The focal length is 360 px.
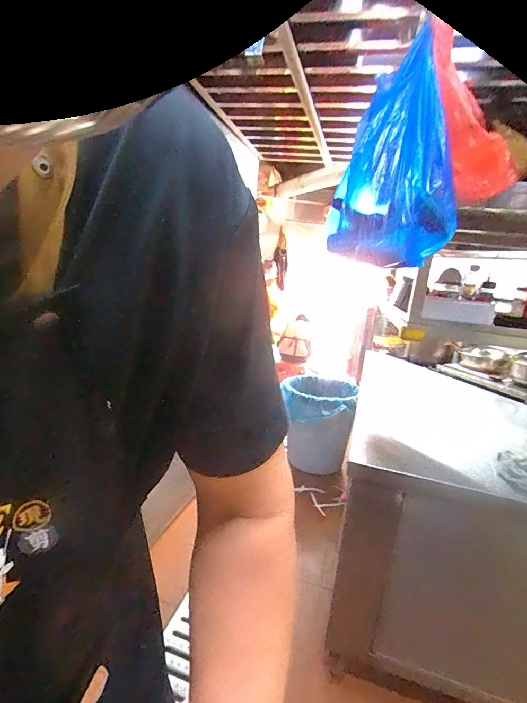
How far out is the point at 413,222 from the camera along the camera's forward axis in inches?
26.06

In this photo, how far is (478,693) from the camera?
0.951 metres

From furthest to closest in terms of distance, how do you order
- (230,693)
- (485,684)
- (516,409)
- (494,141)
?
(516,409)
(485,684)
(494,141)
(230,693)

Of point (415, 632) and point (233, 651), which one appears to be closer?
point (233, 651)

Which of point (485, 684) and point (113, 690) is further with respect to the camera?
point (485, 684)

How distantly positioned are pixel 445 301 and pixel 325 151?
962 millimetres

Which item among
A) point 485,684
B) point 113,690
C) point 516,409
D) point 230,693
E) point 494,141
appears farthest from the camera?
point 516,409

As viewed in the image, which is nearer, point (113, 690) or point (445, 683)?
point (113, 690)

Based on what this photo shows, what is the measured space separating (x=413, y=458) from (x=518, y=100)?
992 mm

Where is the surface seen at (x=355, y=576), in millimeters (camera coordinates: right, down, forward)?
(293, 716, 1159)

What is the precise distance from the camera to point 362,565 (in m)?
1.145

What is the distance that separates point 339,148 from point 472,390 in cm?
156.9

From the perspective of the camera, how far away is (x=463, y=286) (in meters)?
1.222

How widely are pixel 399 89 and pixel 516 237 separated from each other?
733 mm

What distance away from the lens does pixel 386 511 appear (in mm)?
1070

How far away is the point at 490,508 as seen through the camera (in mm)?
913

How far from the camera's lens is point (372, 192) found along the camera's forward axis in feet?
2.489

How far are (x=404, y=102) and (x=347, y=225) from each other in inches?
9.66

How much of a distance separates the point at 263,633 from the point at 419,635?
1044 millimetres

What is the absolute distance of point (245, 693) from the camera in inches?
10.13

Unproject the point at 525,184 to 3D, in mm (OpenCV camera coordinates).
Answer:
(537, -343, 745)

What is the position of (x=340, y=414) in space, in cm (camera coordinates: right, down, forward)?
(47.3, 38.9, 223.1)

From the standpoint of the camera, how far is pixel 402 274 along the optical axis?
142.1cm
